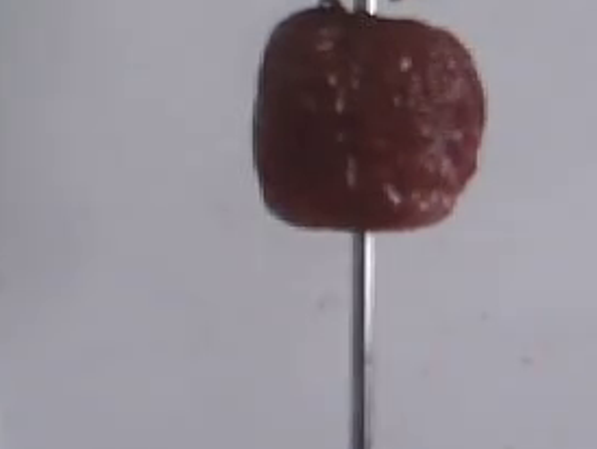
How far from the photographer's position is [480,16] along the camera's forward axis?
17.3 centimetres

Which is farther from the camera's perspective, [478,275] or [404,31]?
[478,275]

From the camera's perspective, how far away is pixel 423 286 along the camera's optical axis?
169 millimetres

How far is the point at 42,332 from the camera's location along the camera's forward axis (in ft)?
0.54

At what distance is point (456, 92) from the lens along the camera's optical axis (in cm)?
10.4

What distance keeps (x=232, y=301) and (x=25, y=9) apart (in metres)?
0.05

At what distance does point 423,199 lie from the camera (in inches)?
4.03

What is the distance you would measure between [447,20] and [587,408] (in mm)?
66

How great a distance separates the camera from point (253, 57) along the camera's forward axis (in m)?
0.17

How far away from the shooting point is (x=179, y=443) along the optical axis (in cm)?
16.4

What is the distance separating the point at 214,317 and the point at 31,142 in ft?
0.12

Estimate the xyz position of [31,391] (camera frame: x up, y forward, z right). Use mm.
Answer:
(-25, 163, -40)

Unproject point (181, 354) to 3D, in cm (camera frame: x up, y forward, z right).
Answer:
(-2.0, 16.5, -1.8)

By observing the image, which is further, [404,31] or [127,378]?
[127,378]

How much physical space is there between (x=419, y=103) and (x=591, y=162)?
3.13 inches

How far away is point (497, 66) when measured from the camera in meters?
0.17

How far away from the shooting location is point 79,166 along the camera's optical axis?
0.17 metres

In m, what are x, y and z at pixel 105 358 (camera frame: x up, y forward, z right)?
(-0.020, 0.164, -0.029)

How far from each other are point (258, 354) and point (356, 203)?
0.07 m

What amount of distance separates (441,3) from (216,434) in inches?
3.02
